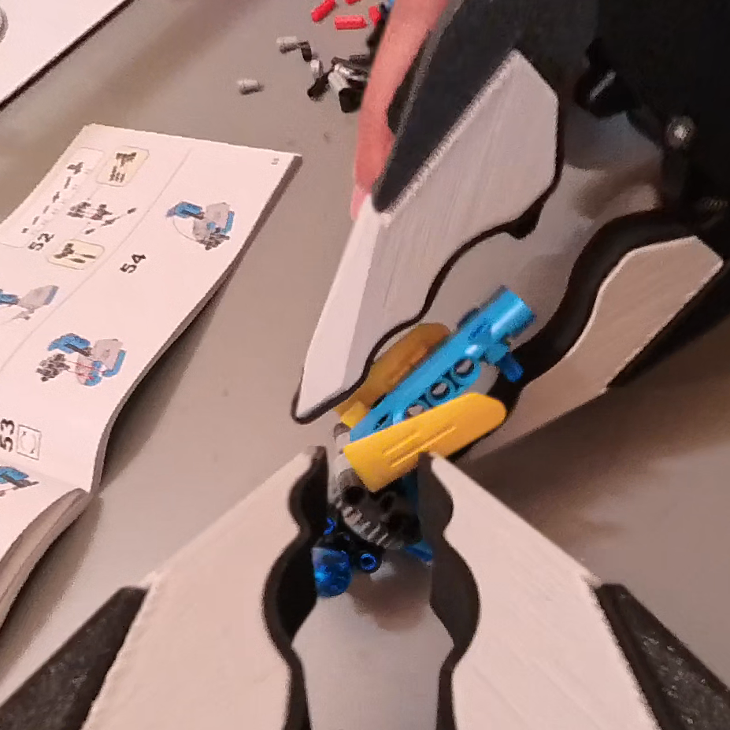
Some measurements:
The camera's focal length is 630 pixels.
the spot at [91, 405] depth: 10 inches
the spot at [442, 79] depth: 6 inches
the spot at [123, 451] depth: 10 inches
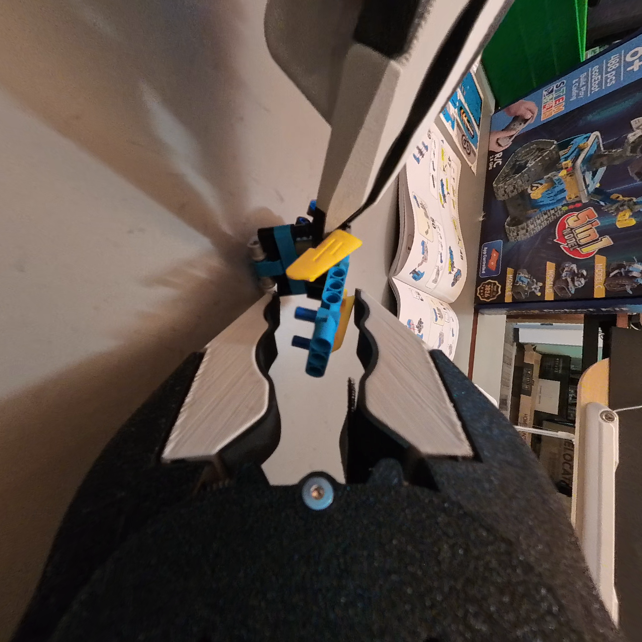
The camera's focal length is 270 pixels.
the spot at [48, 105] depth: 4 inches
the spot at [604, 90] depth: 13 inches
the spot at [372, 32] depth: 3 inches
